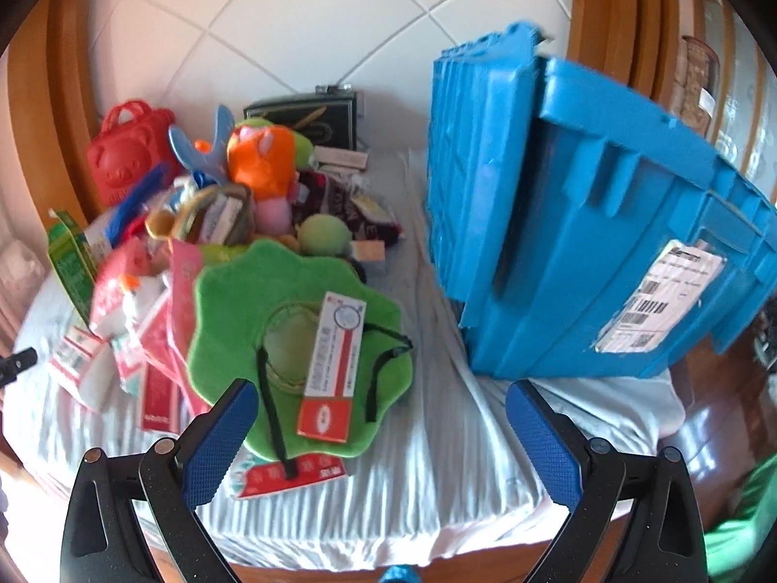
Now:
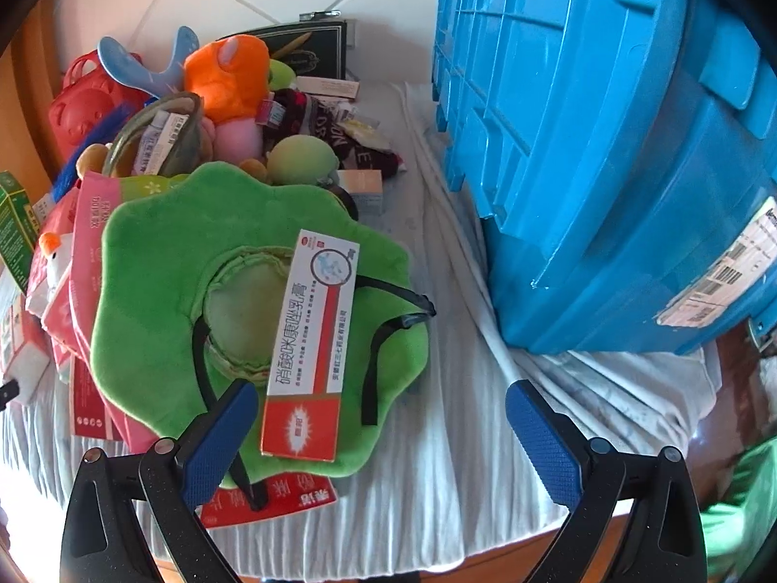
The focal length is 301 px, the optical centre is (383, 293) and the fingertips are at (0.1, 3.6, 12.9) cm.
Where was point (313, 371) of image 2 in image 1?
[335, 382]
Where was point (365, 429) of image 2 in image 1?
[367, 425]
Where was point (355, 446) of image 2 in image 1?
[360, 436]
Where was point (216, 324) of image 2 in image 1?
[271, 351]
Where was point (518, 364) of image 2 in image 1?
[483, 388]
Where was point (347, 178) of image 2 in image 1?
[358, 248]
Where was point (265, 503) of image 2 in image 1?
[295, 475]
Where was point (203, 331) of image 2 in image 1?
[264, 355]
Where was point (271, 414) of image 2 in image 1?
[307, 408]
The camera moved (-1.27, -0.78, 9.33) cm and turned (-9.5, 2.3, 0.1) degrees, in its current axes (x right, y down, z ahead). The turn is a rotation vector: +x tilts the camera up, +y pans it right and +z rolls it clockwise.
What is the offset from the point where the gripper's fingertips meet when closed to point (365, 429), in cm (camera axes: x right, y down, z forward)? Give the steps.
Same point in image 1: (367, 425)
Lens distortion: small
With the camera's turn undone = (367, 425) rotated by (9.5, -2.3, -0.1) degrees = (356, 369)
Disparity in y = 369 - 429 = -60 px
Pixels from centre = 369 - 293 = 76 px
Depth = (focal length * move down - pixels from centre * move ahead) / disparity = (301 * (-0.78) - 76 * 9.33) / (-60) = (-234.78 - 709.08) / (-60) = -943.86 / (-60) = 15.7 cm
Right of the camera ≈ -1.0 cm
Down from the camera ≈ 7.6 cm
From the fingertips = (right, down, depth) - fingertips = (-1.0, 7.6, 15.7) - (0.1, 3.6, 12.9) = (-1.1, 4.0, 2.8) cm
Is that point where the fingertips would close? no
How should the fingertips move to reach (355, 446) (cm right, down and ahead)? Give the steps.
Same point in image 1: (360, 436)
Lens distortion: small
With the camera's turn undone = (360, 436) rotated by (9.5, -2.3, -0.1) degrees = (350, 379)
Disparity in y = 379 - 446 = -67 px
Pixels from centre = 379 - 293 = 86 px
Depth = (focal length * move down - pixels from centre * move ahead) / disparity = (301 * (-0.78) - 86 * 9.33) / (-67) = (-234.78 - 802.38) / (-67) = -1037.16 / (-67) = 15.5 cm
Right of the camera ≈ -1.6 cm
Down from the camera ≈ 8.6 cm
From the fingertips = (right, down, depth) - fingertips = (-1.6, 8.6, 15.5) - (0.1, 3.6, 12.9) = (-1.7, 5.0, 2.6) cm
Is that point where the fingertips would close? no
